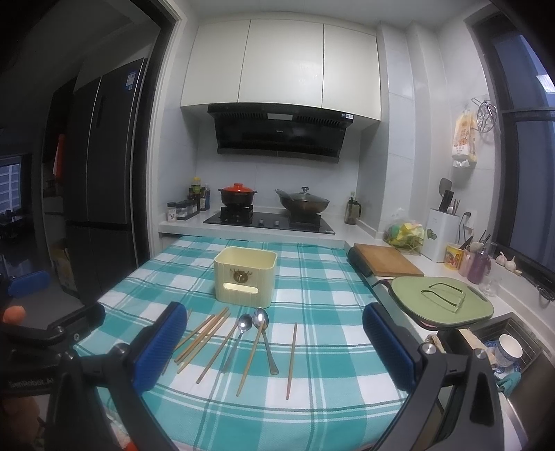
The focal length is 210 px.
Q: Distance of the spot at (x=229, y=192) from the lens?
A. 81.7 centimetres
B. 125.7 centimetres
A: B
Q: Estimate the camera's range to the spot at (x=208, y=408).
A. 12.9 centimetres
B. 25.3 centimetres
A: B
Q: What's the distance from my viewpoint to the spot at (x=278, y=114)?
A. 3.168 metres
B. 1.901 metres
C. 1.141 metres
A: C
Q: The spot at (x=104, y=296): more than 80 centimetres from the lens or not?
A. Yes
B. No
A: B
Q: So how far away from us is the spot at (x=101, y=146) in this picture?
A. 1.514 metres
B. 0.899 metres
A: B
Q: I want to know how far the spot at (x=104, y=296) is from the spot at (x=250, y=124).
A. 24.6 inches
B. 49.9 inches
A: B
